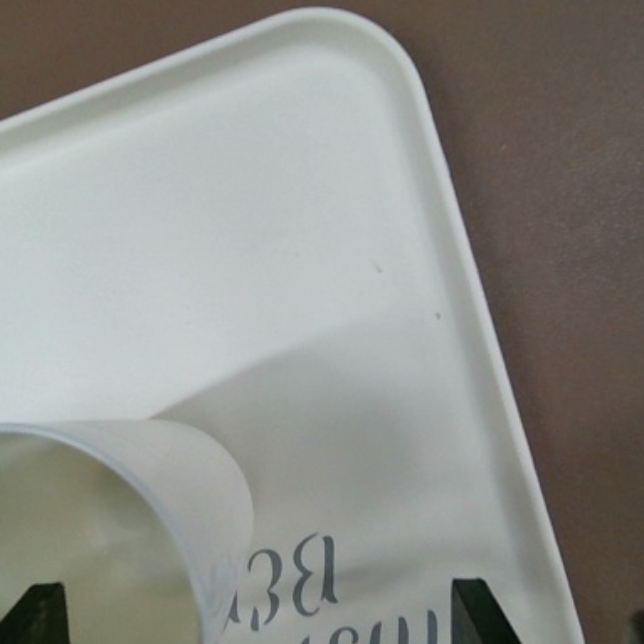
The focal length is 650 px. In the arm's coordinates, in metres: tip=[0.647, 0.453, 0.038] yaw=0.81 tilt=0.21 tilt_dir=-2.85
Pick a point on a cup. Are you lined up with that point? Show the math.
Cup: at (131, 512)
Going straight down, the gripper lands at: (287, 547)
Offset right in the image ≈ -0.049 m
Offset up in the image ≈ 0.010 m
Image right, in the arm's axes = (cos(yaw), sin(yaw)) = (cos(0.81), sin(0.81)) = (0.689, 0.724)
Image up, in the arm's axes = (-sin(yaw), cos(yaw)) = (-0.724, 0.689)
Move = offset right × image right + offset up × image up = -0.049 × (0.689, 0.724) + 0.010 × (-0.724, 0.689) = (-0.041, -0.029) m
Goal = tip + move = (0.647, 0.453) + (-0.041, -0.029) = (0.606, 0.424) m
Length of the move = √((-0.041)² + (-0.029)²) = 0.050 m
Lined up (within 0.02 m)? 0.050 ≥ 0.02, so no
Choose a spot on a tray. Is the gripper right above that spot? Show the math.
Tray: at (214, 241)
Going straight down, the gripper lands at: (287, 547)
Offset right in the image ≈ -0.021 m
Offset up in the image ≈ 0.093 m
Image right, in the arm's axes = (cos(yaw), sin(yaw)) = (cos(0.81), sin(0.81)) = (0.689, 0.724)
Image up, in the arm's axes = (-sin(yaw), cos(yaw)) = (-0.724, 0.689)
Move = offset right × image right + offset up × image up = -0.021 × (0.689, 0.724) + 0.093 × (-0.724, 0.689) = (-0.082, 0.049) m
Goal = tip + move = (0.647, 0.453) + (-0.082, 0.049) = (0.565, 0.502) m
Length of the move = √((-0.082)² + 0.049²) = 0.096 m
Lined up (within 0.02 m)? 0.096 ≥ 0.02, so no
